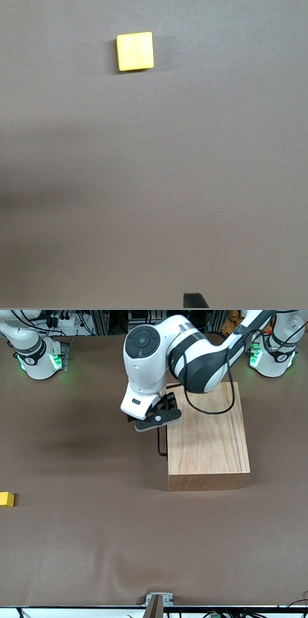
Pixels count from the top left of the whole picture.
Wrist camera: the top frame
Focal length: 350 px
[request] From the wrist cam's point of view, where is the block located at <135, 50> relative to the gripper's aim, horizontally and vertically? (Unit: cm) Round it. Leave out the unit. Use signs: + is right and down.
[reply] (+6, -19)
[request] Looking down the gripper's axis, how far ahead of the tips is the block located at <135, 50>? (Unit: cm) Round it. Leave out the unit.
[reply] 37
